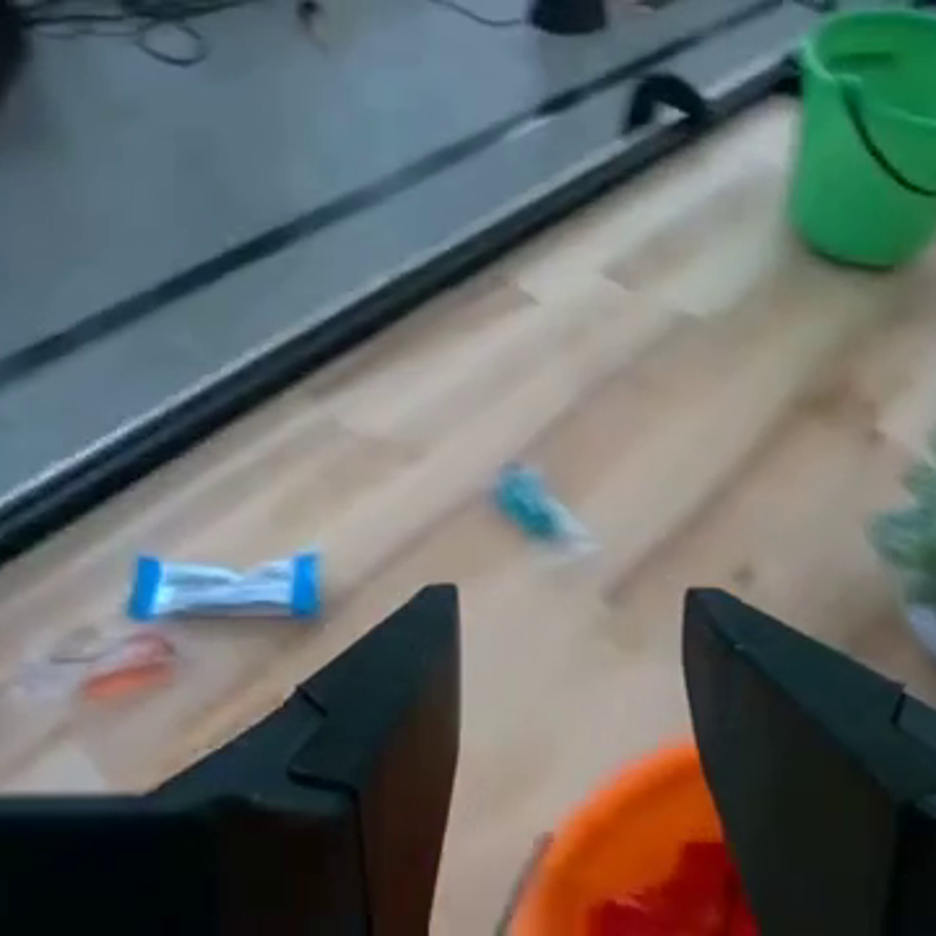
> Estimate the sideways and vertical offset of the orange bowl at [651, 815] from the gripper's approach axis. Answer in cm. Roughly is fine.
right: 4 centimeters, down: 14 centimeters
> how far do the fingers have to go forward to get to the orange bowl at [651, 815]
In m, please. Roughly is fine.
0.12 meters
